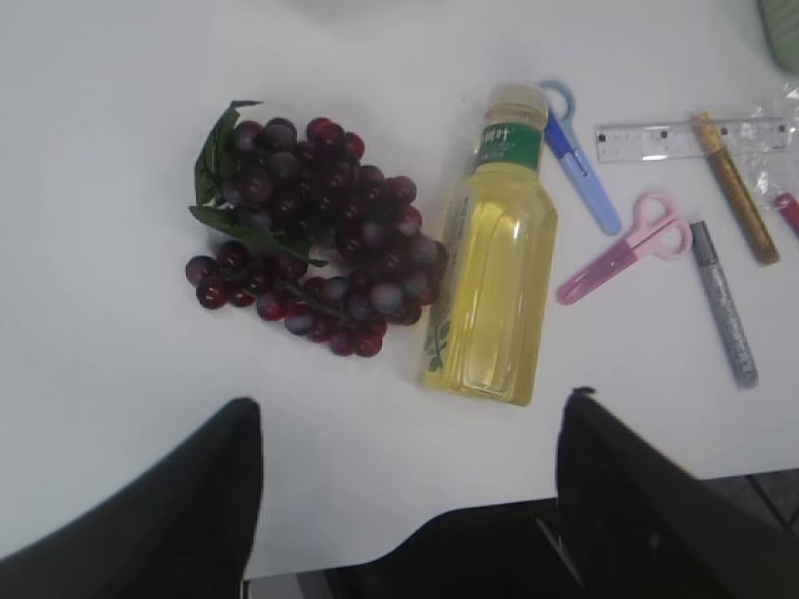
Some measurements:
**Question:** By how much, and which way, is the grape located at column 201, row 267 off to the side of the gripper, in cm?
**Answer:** Probably 11.8 cm left.

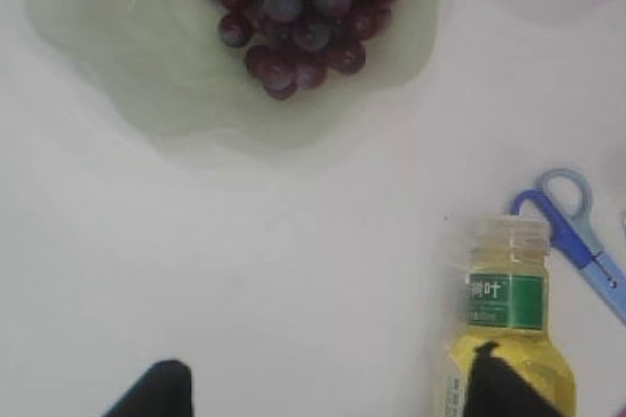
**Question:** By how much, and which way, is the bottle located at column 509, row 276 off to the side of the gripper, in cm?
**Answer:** Probably 9.5 cm right.

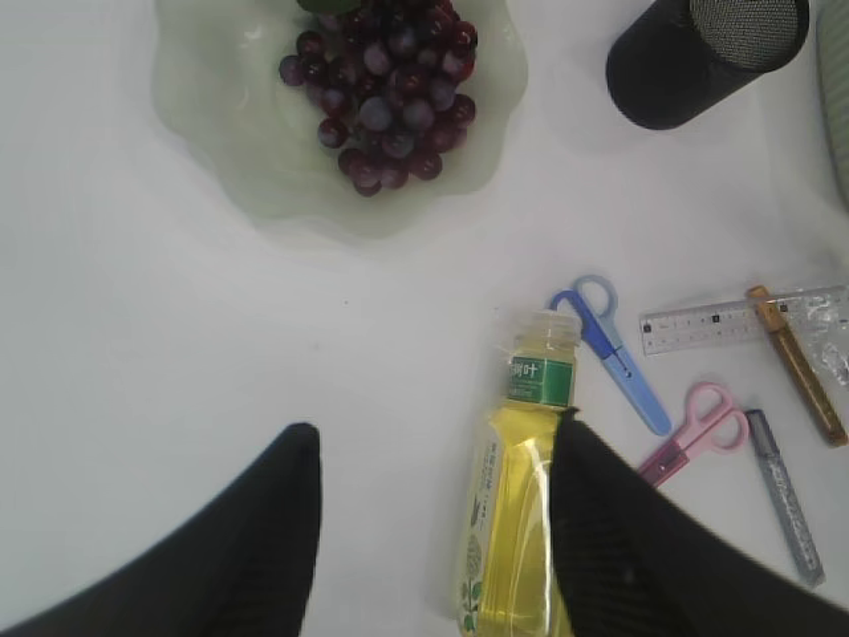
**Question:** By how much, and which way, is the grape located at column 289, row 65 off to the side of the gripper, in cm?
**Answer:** Probably 9.0 cm left.

